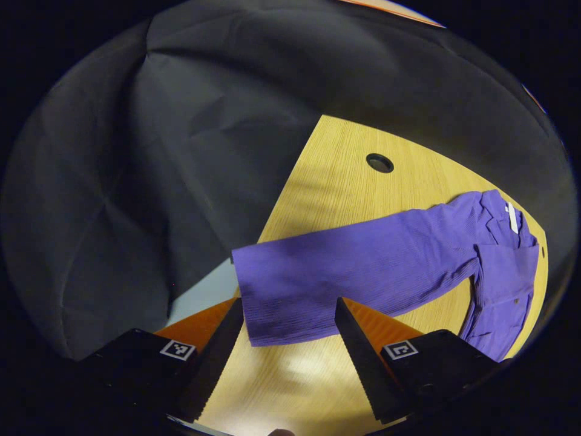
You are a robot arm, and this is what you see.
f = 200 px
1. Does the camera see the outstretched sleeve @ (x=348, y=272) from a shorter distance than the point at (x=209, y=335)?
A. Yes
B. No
B.
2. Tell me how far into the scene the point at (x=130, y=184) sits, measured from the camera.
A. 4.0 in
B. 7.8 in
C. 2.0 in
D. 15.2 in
D.
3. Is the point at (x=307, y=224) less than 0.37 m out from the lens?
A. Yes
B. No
A.
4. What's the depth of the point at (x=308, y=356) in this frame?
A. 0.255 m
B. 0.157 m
B.
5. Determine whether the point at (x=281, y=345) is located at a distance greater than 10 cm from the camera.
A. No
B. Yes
B.
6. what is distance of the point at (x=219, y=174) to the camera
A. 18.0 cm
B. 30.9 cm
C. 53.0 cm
C.
